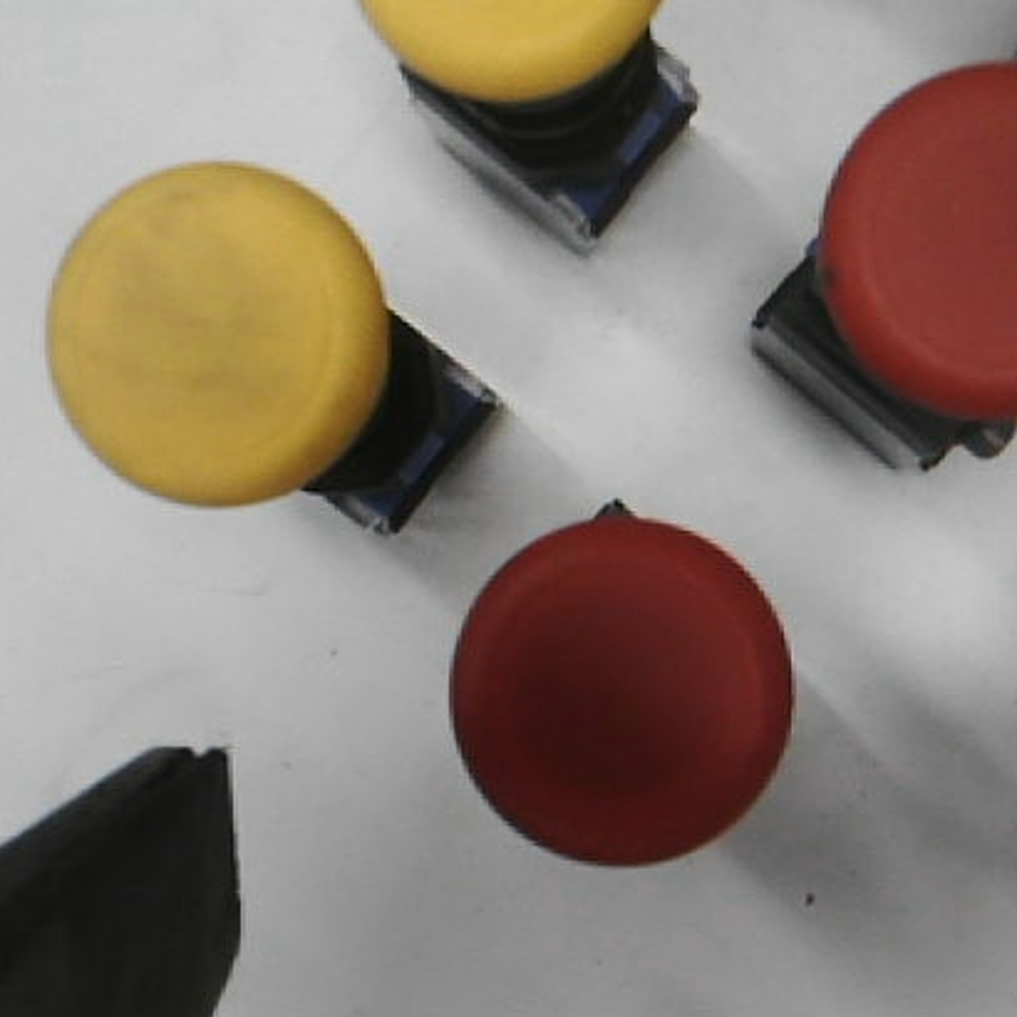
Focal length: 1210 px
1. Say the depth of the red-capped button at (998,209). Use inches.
About 5.2 in.
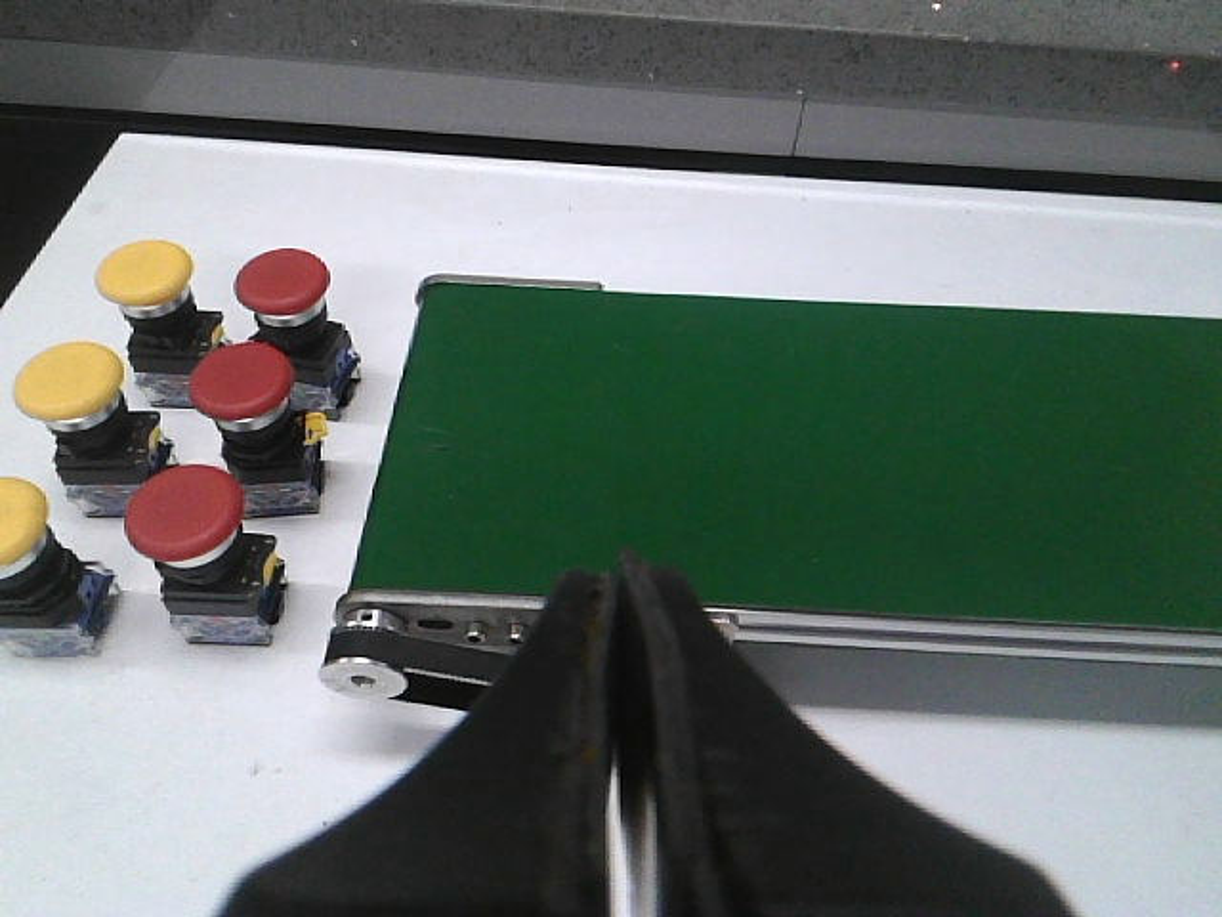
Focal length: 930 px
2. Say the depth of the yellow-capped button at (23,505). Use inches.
About 12.5 in.
